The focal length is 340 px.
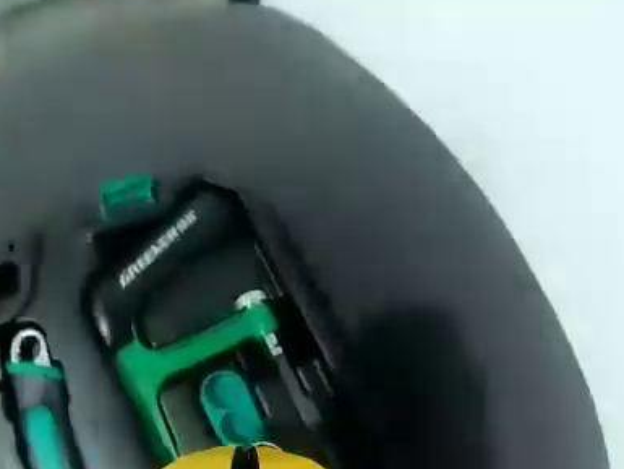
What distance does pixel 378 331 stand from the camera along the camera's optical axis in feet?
0.63

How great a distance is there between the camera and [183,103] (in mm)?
282

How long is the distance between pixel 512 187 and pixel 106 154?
35.3 cm

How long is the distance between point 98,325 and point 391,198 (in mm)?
220

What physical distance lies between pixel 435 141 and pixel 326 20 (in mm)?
252

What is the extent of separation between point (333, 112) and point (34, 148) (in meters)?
0.28

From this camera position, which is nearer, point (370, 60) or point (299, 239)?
point (299, 239)

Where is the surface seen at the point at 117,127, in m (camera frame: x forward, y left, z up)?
(0.248, 0.159, 0.098)

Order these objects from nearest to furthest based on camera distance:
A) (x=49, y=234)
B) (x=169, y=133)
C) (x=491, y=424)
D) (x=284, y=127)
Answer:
(x=49, y=234)
(x=491, y=424)
(x=169, y=133)
(x=284, y=127)

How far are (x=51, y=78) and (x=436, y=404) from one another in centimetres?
48.0

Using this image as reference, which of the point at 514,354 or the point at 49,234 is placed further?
the point at 514,354

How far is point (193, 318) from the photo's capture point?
14.4 cm

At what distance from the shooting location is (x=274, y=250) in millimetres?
170

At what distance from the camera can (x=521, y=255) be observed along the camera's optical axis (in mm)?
283

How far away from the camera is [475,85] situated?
0.28 meters

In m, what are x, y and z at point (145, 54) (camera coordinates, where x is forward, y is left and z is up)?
(0.332, 0.183, 0.223)

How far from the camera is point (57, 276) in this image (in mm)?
134

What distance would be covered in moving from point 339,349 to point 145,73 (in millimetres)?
330

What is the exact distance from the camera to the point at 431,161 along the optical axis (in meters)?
0.31

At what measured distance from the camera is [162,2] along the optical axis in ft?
1.54

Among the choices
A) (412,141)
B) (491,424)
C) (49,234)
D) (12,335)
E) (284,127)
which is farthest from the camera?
(412,141)

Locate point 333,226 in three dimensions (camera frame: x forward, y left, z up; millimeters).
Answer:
(232, -14, 6)

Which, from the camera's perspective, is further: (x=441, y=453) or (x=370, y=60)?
(x=370, y=60)
